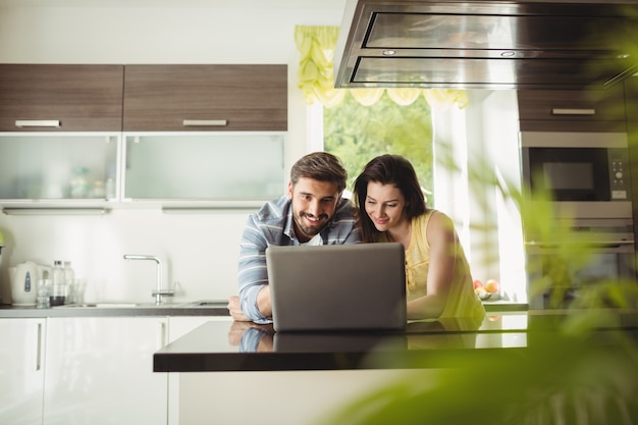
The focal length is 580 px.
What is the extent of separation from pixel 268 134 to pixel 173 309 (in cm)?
117

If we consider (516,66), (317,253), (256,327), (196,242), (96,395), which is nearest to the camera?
(317,253)

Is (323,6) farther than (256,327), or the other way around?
(323,6)

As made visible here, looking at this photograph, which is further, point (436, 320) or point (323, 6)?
point (323, 6)

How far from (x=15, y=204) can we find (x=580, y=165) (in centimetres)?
333

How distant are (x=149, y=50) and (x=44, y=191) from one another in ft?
3.78

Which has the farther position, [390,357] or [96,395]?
[96,395]

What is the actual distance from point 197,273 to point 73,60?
1.63m

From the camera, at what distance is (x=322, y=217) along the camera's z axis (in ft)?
7.35

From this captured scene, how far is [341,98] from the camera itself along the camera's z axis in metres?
3.76

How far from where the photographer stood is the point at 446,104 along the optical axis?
3.71 m

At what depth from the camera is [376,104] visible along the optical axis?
13.2 ft

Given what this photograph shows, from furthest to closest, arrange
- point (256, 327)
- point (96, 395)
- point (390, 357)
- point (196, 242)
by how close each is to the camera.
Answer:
1. point (196, 242)
2. point (96, 395)
3. point (256, 327)
4. point (390, 357)

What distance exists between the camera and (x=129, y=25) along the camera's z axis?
387cm

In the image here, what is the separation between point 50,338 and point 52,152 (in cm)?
113

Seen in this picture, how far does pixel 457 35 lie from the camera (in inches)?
70.1

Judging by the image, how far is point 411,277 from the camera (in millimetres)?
2293

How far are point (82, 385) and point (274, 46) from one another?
239 cm

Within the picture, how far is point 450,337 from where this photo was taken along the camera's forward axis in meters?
1.33

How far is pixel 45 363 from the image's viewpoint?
120 inches

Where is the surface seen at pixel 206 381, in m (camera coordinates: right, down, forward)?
(-0.26, 0.39, 1.33)

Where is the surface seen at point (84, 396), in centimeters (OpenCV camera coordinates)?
(-122, 96, 301)

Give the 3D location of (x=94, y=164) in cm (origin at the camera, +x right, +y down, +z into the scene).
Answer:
(-135, -29, 348)
